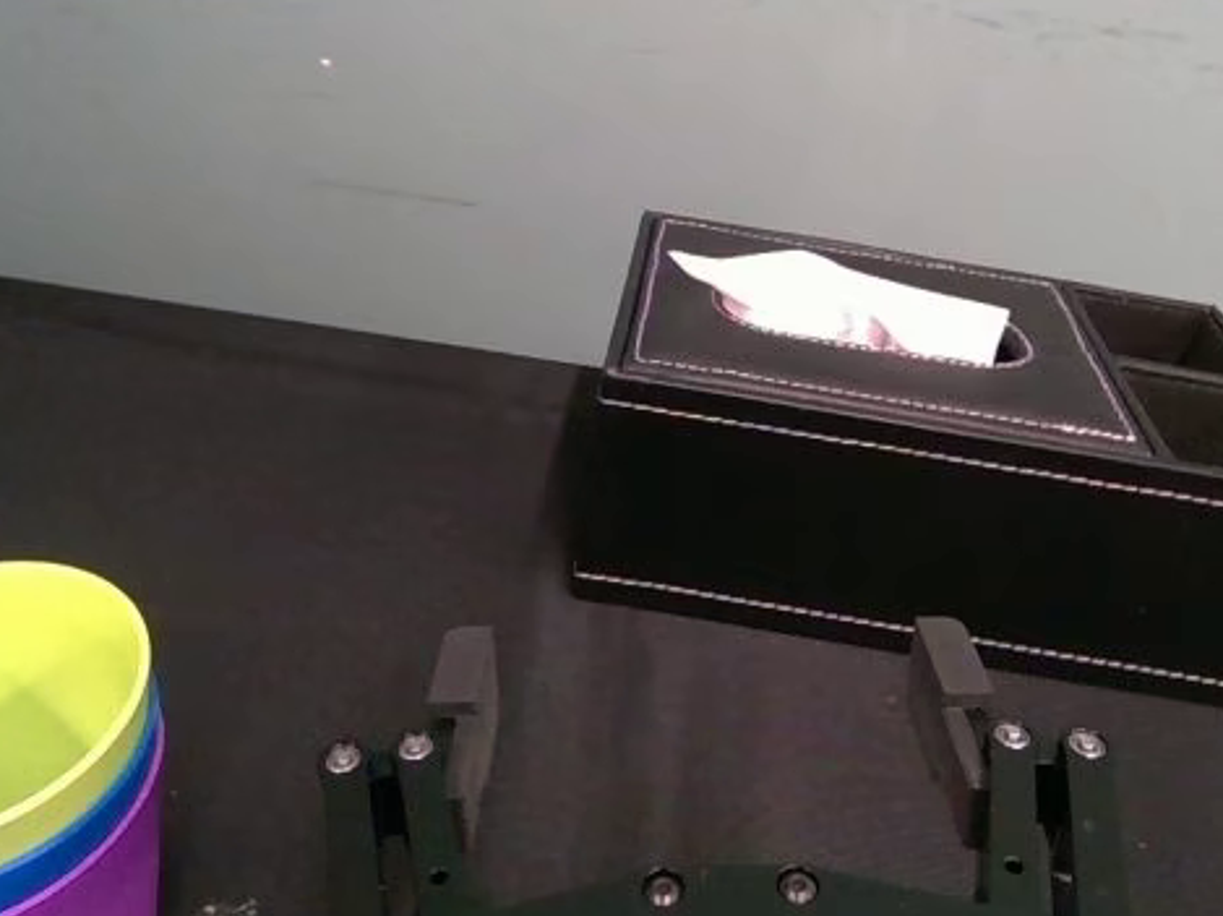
Input: Estimate the physical length of the white tissue from the picture. Measure in mm. Number only.
Output: 111
